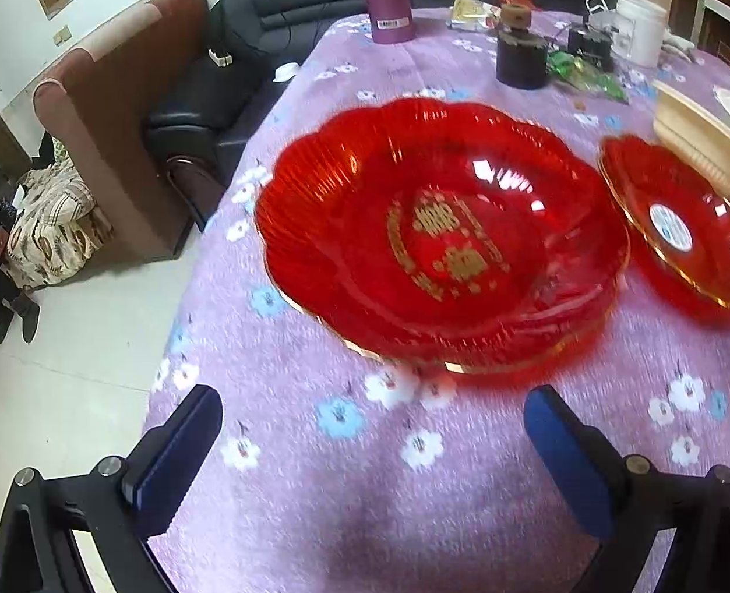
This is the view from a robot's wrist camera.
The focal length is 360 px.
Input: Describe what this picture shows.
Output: Two dark gripper fingers reach over a purple flowered tablecloth holding red gold-rimmed dishes, with jars and other items behind them and dark seating in the background.
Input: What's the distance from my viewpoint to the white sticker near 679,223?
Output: 19.1 centimetres
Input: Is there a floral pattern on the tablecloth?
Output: Yes, the tablecloth has a pattern of flowers on it.
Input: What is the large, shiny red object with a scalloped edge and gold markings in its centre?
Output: A decorative red plate
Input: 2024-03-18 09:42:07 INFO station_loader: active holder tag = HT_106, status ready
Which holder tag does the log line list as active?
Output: The active holder tag is HT_106.
